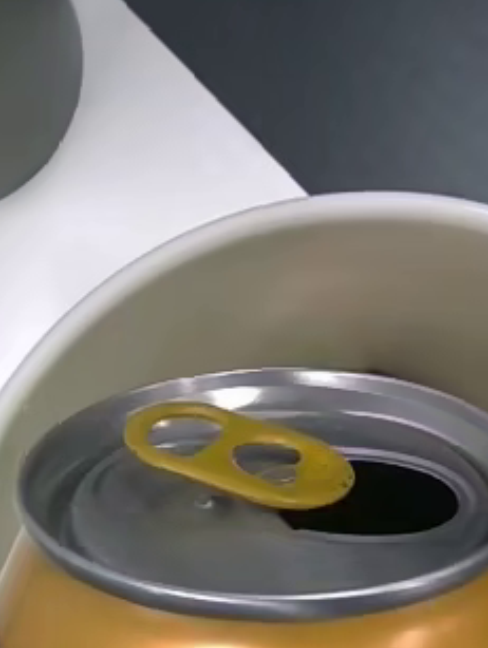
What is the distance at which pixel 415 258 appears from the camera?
8.17 inches

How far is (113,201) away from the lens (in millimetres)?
456

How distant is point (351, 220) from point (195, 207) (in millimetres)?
267

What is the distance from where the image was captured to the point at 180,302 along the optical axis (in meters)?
0.208

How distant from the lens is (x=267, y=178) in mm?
445

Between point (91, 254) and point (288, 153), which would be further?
point (288, 153)

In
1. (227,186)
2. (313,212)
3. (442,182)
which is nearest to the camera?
(313,212)

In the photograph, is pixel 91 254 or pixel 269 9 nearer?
pixel 91 254

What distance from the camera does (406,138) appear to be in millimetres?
1107

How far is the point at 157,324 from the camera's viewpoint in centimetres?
21.2

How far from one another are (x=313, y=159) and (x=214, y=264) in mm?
943

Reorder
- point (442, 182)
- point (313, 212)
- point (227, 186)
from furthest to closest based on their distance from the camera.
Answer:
point (442, 182)
point (227, 186)
point (313, 212)

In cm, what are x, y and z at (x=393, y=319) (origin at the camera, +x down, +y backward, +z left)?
(-0.1, -26.4, -4.7)

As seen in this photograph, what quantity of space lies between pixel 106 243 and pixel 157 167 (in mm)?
48

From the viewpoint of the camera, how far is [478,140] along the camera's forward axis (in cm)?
109.6

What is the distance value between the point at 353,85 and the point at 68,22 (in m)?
0.743

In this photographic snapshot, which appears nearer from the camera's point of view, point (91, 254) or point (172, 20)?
point (91, 254)

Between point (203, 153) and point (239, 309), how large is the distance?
23.9 centimetres

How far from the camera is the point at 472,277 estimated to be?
0.211 metres

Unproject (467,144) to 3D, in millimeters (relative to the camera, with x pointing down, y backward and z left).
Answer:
(-228, -1096, -288)

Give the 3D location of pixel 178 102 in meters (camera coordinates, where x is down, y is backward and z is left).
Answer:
(-0.114, -0.460, 0.034)

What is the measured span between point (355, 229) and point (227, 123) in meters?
0.276

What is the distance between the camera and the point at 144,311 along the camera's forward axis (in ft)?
0.665
